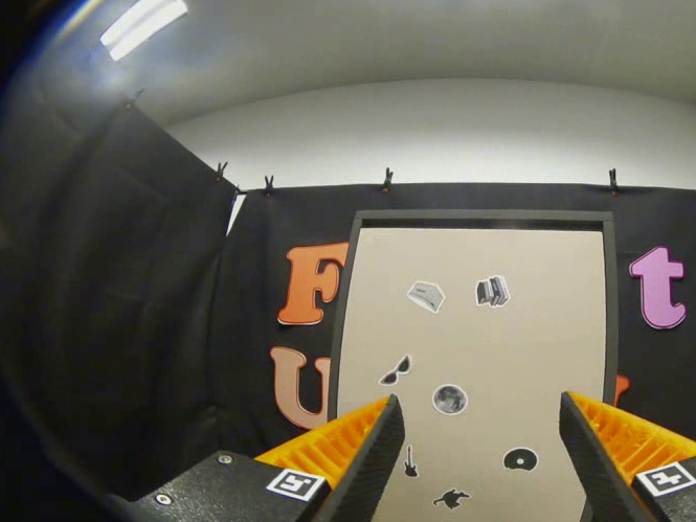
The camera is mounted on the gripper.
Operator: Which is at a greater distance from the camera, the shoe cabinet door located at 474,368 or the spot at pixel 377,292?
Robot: the spot at pixel 377,292
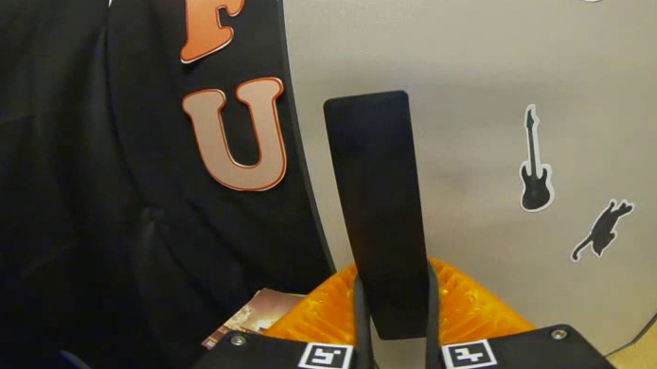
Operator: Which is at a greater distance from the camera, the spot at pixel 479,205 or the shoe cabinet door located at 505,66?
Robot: the spot at pixel 479,205
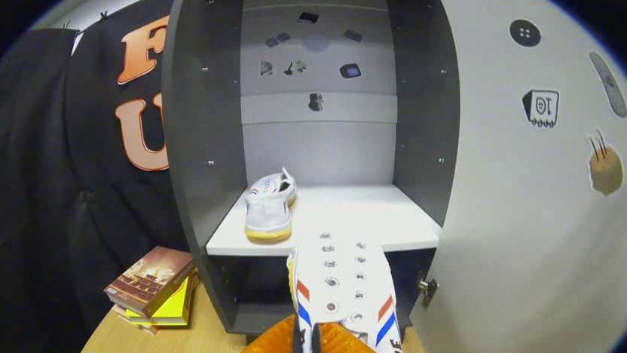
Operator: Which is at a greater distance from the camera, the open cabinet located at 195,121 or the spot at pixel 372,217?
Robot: the spot at pixel 372,217
